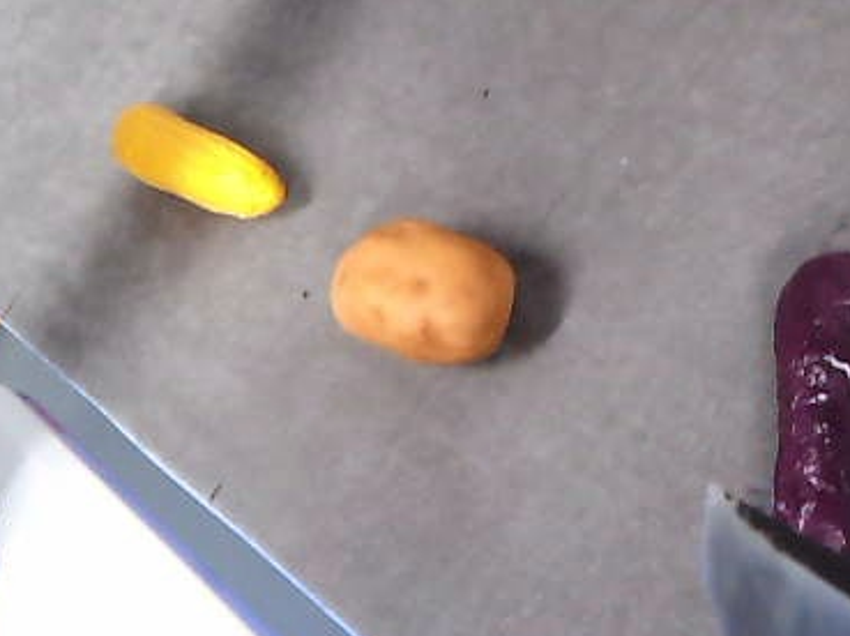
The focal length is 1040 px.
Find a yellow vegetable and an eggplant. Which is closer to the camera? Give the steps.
Yellow vegetable: at (192, 162), depth ≈ 57.6 cm
Eggplant: at (837, 316), depth ≈ 37.5 cm
Compare the depths: 37.5 < 57.6
Answer: eggplant
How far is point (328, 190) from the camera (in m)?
0.570
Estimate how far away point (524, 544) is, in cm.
44.3
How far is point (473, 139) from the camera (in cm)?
53.5
